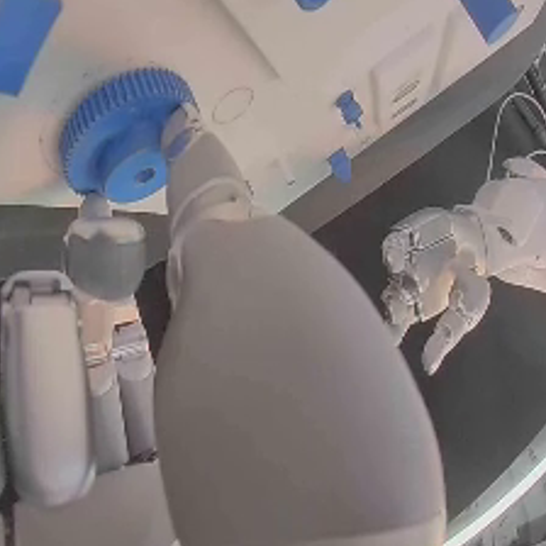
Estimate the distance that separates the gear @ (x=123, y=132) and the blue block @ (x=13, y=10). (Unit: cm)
6.7 centimetres
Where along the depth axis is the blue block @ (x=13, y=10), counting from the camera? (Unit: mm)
37 millimetres
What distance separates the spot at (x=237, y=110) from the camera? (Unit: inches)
6.2 inches
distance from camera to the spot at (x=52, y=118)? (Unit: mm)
91 millimetres
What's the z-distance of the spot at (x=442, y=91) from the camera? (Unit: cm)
33.1 centimetres
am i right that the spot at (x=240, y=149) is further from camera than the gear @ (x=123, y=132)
Yep
